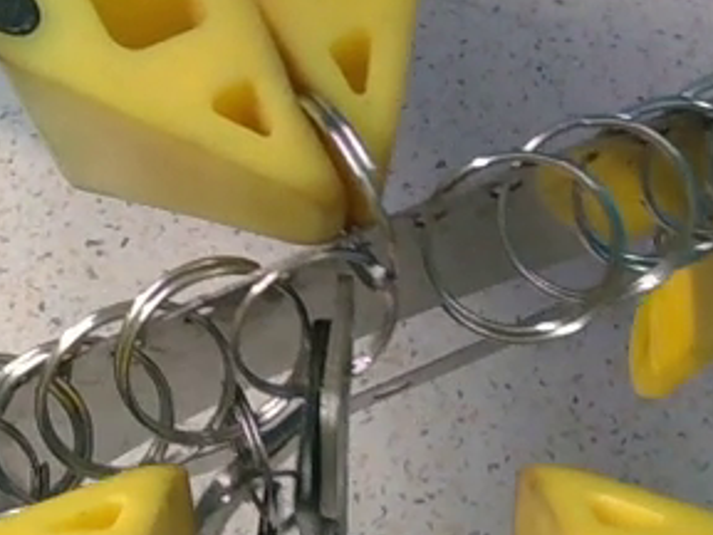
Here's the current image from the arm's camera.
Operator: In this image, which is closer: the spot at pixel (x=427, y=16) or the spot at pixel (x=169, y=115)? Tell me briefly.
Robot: The nearer one is the spot at pixel (x=169, y=115).
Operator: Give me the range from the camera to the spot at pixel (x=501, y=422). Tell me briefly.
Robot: The camera is 30.9 cm from the spot at pixel (x=501, y=422).
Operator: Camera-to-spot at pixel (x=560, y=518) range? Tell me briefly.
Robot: About 8.1 cm.
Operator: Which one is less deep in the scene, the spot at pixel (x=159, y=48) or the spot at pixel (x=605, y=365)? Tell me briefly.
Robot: The closer one is the spot at pixel (x=159, y=48).
